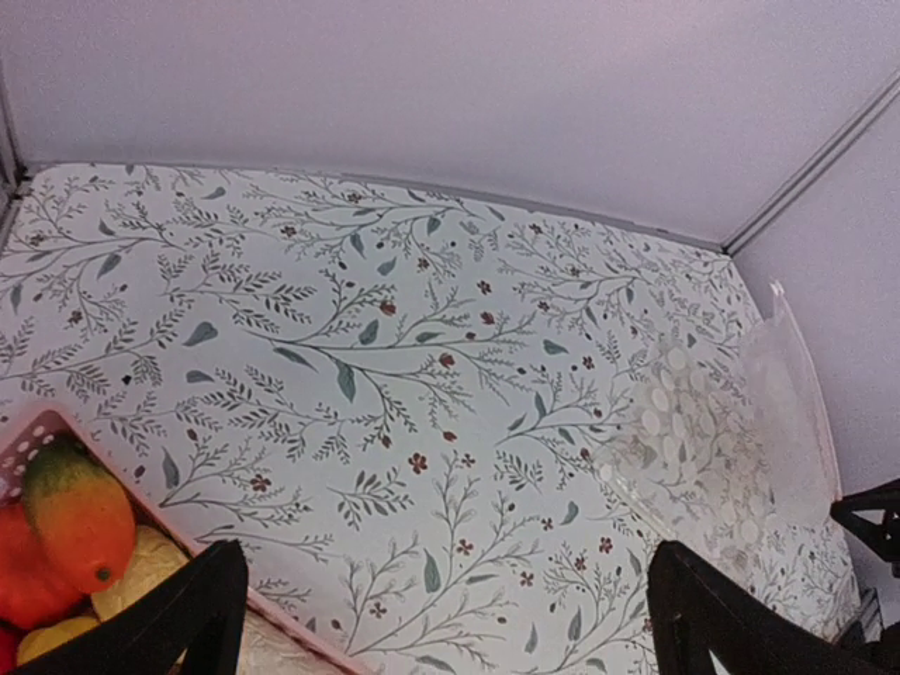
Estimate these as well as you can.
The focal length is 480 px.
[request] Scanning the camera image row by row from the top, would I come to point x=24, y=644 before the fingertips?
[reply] No.
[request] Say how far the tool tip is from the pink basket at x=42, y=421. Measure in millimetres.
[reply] I estimate 270mm.
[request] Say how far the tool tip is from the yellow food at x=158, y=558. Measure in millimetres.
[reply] I estimate 217mm.
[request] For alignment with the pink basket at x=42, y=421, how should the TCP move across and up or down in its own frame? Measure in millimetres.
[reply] Go 242mm left and 54mm down.
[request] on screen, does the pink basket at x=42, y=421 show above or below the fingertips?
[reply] In the frame, the pink basket at x=42, y=421 is above the fingertips.
